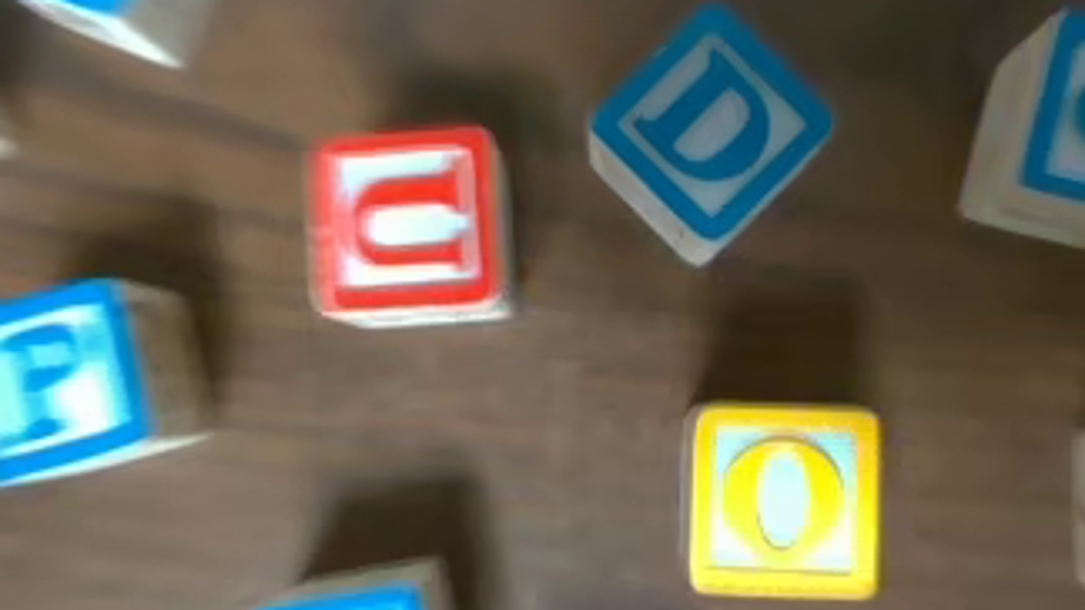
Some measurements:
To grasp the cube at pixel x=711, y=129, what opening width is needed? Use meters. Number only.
0.034
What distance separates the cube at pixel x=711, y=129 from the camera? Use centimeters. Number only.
17.8
